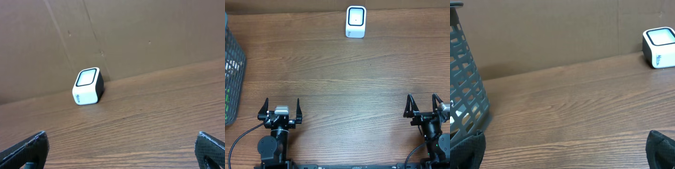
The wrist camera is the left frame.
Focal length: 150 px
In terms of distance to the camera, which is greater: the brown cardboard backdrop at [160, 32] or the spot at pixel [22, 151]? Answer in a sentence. In terms of distance to the camera, between the brown cardboard backdrop at [160, 32] and the spot at pixel [22, 151] the larger belongs to the brown cardboard backdrop at [160, 32].
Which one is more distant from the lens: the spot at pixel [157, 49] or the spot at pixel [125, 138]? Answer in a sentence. As for the spot at pixel [157, 49] and the spot at pixel [125, 138], the farther away is the spot at pixel [157, 49].
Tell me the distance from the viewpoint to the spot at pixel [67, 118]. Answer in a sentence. In camera coordinates, the spot at pixel [67, 118] has a depth of 19.7 inches.
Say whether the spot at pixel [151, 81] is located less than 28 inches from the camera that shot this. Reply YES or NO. YES
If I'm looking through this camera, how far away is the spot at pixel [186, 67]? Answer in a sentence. The photo places the spot at pixel [186, 67] at a depth of 22.0 inches.
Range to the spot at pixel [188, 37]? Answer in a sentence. The z-distance from the camera to the spot at pixel [188, 37] is 21.2 inches.
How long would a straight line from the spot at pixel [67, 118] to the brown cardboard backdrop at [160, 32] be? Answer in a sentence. A straight line from the spot at pixel [67, 118] to the brown cardboard backdrop at [160, 32] would be 17.4 inches long.
